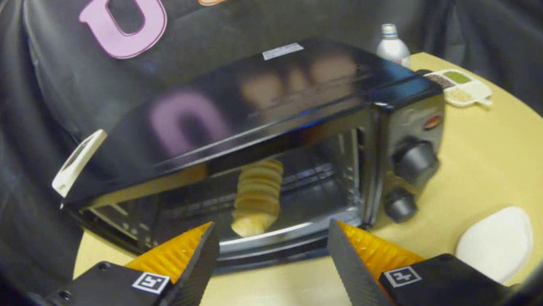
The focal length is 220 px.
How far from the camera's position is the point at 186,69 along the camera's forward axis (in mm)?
568

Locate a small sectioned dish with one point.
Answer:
(463, 88)

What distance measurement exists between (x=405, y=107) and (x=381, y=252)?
0.091 meters

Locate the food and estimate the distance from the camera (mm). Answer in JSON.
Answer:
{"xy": [257, 197], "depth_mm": 207}

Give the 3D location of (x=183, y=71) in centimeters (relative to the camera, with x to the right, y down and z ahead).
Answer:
(-26.3, -27.5, 57.2)

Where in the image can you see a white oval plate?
(495, 243)

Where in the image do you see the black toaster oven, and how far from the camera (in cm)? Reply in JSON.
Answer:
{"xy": [255, 112], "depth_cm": 13.4}

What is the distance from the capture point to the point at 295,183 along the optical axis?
279 mm

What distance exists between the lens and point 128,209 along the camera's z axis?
211 mm

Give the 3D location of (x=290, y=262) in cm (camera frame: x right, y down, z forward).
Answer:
(2.3, 15.3, 23.6)

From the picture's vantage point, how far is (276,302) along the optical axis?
0.195m

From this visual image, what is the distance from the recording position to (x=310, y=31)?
20.18 inches

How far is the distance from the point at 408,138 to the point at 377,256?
0.082 meters

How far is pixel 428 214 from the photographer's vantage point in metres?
0.219

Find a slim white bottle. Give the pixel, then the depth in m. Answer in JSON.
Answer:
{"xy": [392, 47], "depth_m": 0.286}

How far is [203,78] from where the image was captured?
25.9cm

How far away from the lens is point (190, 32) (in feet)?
1.589

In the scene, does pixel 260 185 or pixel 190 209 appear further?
pixel 190 209

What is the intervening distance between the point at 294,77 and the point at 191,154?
102mm

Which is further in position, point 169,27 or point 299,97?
point 169,27

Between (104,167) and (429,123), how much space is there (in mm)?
256

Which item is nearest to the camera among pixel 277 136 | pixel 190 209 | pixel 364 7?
pixel 277 136

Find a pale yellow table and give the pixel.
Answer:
[509,159]
